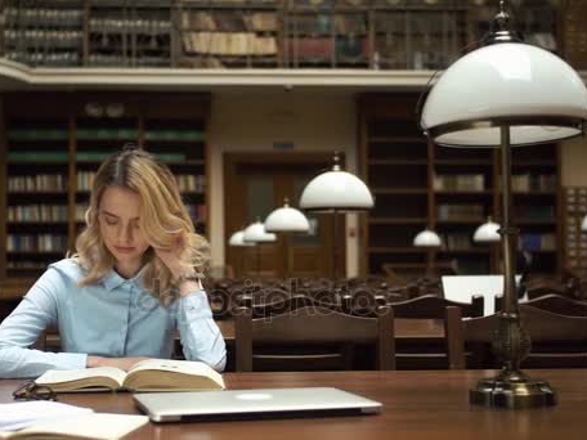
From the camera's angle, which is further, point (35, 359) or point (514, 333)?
point (35, 359)

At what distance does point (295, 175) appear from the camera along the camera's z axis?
12.6 m

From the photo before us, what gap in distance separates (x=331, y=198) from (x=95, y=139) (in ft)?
23.8

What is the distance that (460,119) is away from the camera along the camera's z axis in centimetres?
155

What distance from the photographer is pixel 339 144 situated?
484 inches

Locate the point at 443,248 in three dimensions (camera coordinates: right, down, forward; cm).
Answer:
(196, 38, 1194)

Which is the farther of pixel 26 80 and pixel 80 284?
pixel 26 80

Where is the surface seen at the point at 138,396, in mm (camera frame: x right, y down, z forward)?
(-264, 301, 1537)

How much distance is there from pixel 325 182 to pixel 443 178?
7.32 m

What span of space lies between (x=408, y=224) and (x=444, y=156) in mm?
1036

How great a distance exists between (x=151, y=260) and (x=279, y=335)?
1.29 ft

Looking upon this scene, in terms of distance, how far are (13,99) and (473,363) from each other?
937cm

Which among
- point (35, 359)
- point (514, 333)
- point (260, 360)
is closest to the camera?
point (514, 333)

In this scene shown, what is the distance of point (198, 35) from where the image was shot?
37.9 feet

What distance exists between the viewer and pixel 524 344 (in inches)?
63.1

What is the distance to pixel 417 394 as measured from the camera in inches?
65.4

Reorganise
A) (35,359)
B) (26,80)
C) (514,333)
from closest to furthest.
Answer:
(514,333) < (35,359) < (26,80)

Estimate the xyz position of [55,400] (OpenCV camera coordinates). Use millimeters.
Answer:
(-420, 320, 1596)

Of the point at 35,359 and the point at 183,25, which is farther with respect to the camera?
the point at 183,25

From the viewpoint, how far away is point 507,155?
1.66 meters

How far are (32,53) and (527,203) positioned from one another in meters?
6.73

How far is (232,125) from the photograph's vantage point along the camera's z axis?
12190 millimetres

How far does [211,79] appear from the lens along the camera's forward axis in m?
10.8
